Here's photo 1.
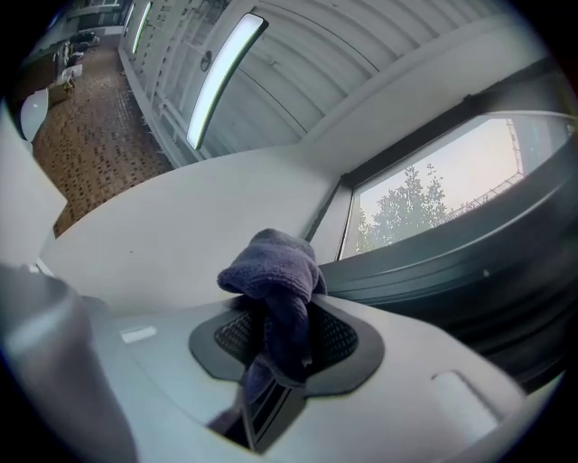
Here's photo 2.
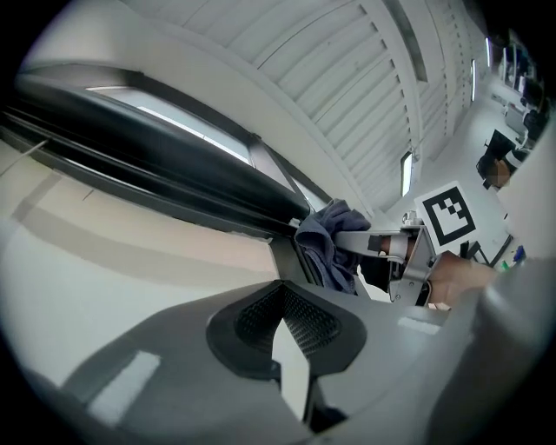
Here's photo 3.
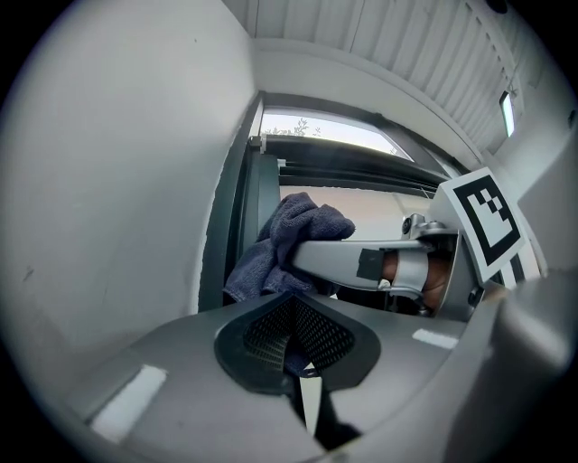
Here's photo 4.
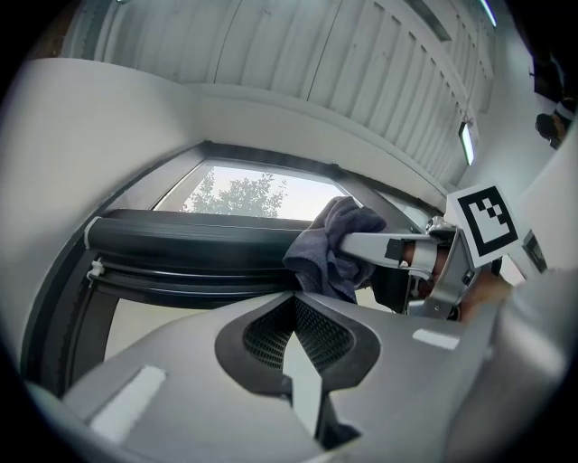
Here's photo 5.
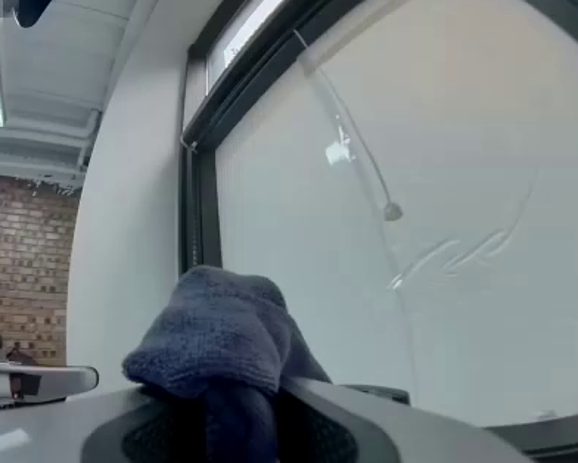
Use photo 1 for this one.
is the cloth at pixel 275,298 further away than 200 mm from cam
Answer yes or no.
no
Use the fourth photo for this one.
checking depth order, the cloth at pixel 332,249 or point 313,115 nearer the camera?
the cloth at pixel 332,249
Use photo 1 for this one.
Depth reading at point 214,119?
1215 mm
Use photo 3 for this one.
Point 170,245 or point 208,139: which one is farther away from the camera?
point 208,139
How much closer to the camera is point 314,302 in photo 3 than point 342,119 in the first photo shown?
563 mm
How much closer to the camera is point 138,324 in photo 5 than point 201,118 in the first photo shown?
417 mm
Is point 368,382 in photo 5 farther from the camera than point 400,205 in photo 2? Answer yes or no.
no
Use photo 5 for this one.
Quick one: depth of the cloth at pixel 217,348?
67 mm
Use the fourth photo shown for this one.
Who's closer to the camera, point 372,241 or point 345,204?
point 372,241
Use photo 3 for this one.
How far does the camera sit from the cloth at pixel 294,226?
101 mm
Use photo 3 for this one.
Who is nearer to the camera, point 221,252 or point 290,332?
point 290,332
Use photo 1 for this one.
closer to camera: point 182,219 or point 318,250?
point 182,219
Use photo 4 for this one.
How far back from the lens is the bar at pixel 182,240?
135 mm
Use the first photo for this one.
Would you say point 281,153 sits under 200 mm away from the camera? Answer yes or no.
no
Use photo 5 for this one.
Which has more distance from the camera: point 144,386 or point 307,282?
point 307,282
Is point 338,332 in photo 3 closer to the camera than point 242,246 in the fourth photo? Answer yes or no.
yes
